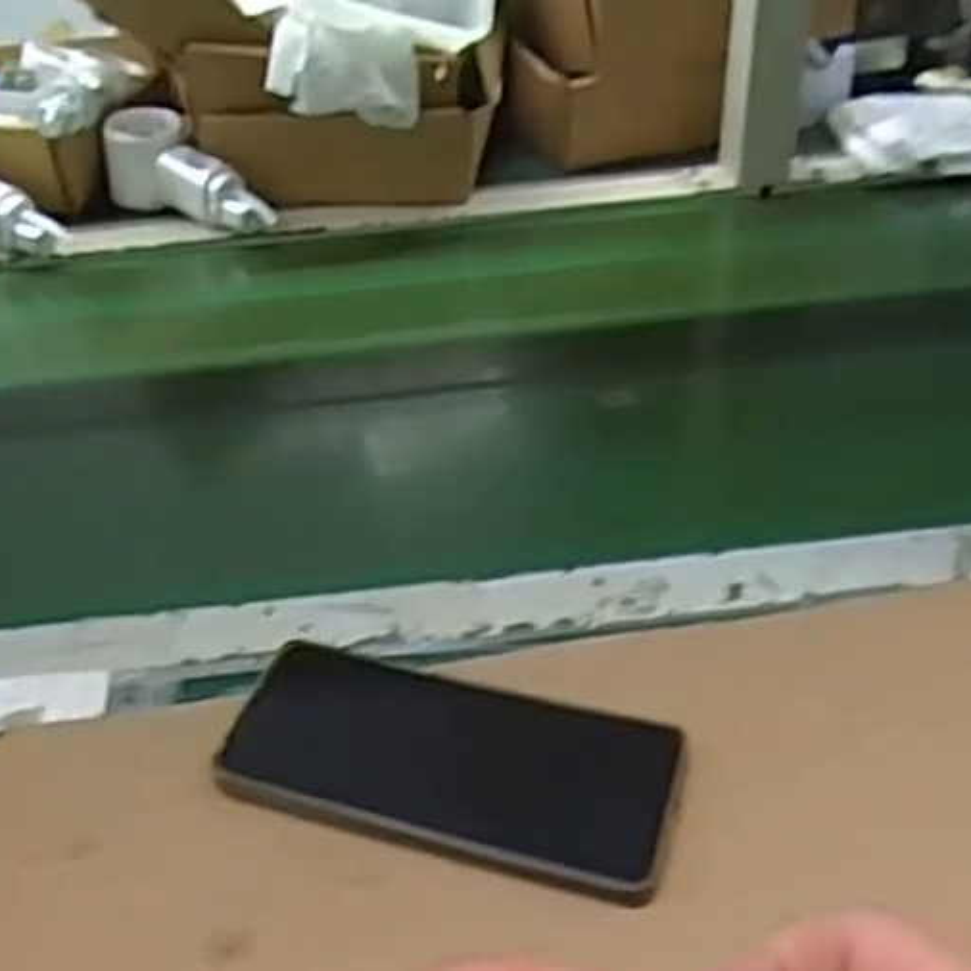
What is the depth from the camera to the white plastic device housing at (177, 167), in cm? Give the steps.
Opposite edges: (106, 175), (275, 213)
True size across the view ≈ 12.7 cm
Size in pixels = √((275 − 106)² + (213 − 175)²) = 173 px
Focal length ≈ 1260 px
Depth = focal length × true size / size in pixels = 1260 × 12.7 / 173 = 92.5 cm
